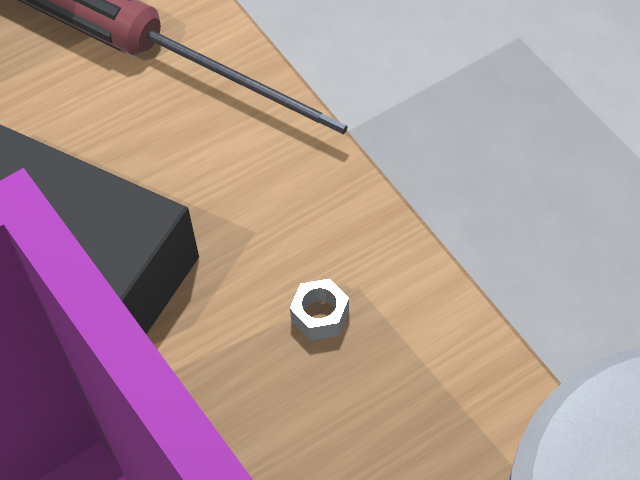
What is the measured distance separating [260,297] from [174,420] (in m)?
0.155

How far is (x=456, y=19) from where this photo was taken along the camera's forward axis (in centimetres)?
150.7

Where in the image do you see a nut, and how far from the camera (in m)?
(312, 296), 0.405 m

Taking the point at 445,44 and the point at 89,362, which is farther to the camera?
the point at 445,44

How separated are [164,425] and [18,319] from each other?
0.073 m

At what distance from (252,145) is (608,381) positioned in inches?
7.97

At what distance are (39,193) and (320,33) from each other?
1238mm

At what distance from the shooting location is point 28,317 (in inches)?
12.41

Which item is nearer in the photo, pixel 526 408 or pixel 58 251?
pixel 58 251

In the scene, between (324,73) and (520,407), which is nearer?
(520,407)

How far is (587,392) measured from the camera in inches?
10.54

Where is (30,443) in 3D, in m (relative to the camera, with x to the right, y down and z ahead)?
(-0.080, 0.057, 0.359)

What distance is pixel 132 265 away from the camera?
38.3 centimetres

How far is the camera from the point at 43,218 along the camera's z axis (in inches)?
11.20

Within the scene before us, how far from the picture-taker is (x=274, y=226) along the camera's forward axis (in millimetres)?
425

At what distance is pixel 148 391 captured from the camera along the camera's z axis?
0.261 m

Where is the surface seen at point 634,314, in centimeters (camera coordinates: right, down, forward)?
(31.4, 7.4, 128.8)

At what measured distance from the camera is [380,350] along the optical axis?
0.398 metres
